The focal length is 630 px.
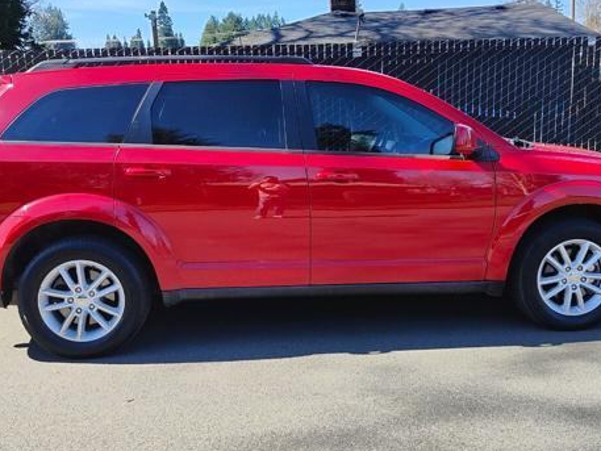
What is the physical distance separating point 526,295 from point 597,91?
16.9ft

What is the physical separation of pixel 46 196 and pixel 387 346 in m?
2.46

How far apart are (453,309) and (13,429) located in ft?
10.5

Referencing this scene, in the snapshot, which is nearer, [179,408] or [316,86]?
[179,408]

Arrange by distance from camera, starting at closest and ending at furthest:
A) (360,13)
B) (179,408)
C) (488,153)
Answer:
(179,408) < (488,153) < (360,13)

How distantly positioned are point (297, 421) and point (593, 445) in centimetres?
146

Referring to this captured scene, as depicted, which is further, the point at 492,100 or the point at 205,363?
the point at 492,100

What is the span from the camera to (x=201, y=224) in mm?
4156

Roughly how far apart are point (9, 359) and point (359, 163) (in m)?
2.70

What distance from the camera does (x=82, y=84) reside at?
13.8 ft

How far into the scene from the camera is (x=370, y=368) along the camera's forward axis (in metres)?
3.98

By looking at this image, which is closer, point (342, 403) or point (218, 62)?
point (342, 403)

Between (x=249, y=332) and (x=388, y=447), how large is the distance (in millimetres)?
1834

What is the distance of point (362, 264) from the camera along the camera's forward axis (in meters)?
4.30

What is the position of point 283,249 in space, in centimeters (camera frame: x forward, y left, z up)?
(423, 11, -16)

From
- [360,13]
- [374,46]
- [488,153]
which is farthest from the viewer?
[360,13]

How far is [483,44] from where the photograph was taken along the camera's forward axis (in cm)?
818

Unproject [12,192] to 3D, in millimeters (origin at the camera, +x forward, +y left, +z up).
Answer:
(4088, 1850, 213)

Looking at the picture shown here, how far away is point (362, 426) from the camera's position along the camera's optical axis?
3.29 meters

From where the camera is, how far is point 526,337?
4438mm

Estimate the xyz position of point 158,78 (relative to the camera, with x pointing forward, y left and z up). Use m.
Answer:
(4.26, 0.96, 1.00)

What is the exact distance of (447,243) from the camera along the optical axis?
4.32 meters

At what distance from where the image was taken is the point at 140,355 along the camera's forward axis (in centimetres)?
431
